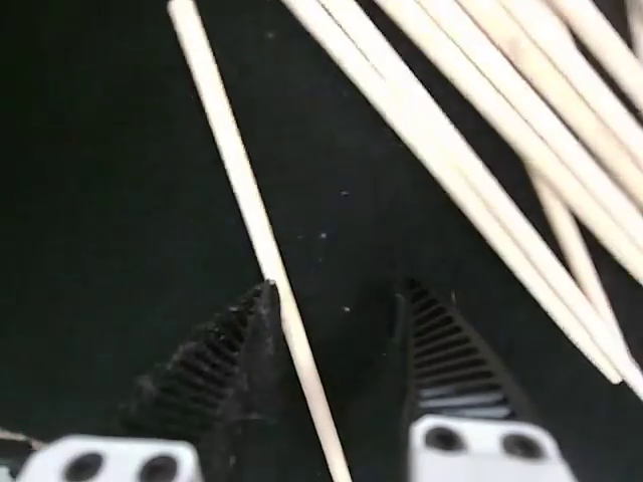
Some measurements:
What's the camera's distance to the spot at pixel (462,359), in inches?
3.7 inches
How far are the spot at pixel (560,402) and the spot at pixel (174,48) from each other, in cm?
16.5 centimeters
